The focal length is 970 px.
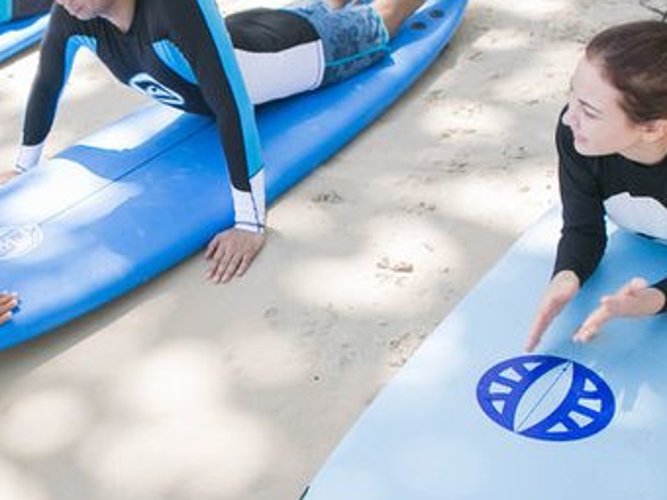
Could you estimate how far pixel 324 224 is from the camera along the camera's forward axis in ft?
9.29

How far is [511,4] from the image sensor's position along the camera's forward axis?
13.3 ft

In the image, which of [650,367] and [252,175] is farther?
[252,175]

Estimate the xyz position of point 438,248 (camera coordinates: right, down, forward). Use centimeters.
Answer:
(27, -1, 271)

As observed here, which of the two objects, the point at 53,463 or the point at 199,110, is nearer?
the point at 53,463

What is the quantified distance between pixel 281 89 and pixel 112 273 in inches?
38.2

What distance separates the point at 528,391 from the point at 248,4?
2.66m

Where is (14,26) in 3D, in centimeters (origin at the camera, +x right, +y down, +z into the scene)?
(-143, -101, 421)

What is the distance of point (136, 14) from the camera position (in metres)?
2.59

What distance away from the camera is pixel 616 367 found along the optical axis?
2.10m

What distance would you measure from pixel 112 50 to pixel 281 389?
3.72 feet

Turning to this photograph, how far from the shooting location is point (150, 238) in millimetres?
2618

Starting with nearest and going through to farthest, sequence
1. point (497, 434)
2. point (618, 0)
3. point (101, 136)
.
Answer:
point (497, 434)
point (101, 136)
point (618, 0)

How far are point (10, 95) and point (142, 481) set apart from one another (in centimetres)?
224

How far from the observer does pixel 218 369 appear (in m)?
2.34

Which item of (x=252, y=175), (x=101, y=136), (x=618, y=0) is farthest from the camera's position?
(x=618, y=0)

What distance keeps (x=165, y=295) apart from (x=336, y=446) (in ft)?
2.42

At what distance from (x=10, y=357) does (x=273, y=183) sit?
0.94 metres

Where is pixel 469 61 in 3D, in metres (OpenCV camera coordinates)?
(0.48, -0.68, 3.66)

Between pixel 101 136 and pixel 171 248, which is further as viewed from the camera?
pixel 101 136

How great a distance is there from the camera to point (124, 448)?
84.1 inches

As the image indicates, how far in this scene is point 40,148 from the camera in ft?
9.49

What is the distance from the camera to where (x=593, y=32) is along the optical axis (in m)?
3.73
